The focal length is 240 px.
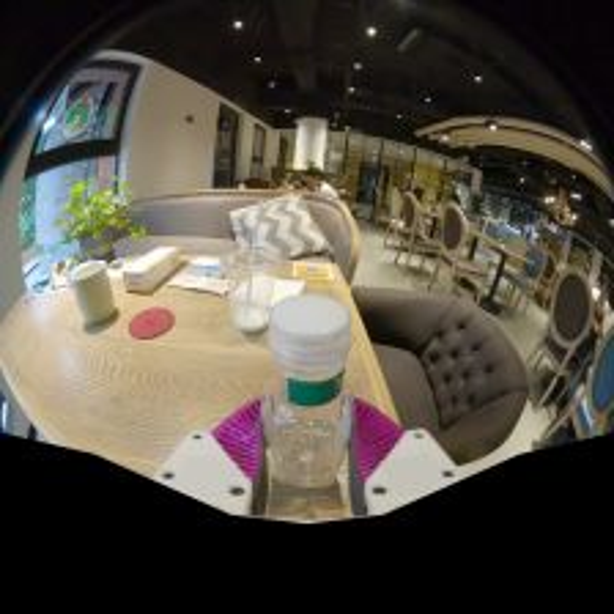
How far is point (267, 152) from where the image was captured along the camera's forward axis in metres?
5.10

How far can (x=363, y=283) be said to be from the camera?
7.724 feet

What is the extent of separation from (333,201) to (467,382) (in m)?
1.24

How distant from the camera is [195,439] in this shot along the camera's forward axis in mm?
89

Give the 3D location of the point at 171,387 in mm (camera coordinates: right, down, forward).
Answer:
(-164, 98, 243)

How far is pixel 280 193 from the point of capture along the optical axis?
1413 mm

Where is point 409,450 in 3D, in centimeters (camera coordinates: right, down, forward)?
(4.4, 6.2, 8.2)

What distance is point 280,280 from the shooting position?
20.30 inches

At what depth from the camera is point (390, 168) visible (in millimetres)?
5185

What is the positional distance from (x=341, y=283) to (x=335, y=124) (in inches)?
225.68

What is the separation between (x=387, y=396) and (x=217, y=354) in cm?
23.0

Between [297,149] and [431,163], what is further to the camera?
[431,163]

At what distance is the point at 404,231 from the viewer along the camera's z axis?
2.68m

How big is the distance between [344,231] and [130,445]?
3.882 feet

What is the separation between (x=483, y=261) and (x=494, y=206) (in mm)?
2034

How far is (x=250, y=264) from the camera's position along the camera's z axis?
0.33m

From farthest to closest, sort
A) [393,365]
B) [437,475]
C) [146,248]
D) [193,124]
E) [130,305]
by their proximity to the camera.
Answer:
1. [193,124]
2. [146,248]
3. [393,365]
4. [130,305]
5. [437,475]

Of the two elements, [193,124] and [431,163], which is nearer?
[193,124]

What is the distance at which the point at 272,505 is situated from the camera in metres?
0.15

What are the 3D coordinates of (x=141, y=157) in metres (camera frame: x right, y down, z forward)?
(-1.508, -1.348, 1.419)

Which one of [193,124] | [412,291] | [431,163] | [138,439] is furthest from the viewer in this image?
[431,163]

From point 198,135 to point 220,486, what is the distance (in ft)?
11.52
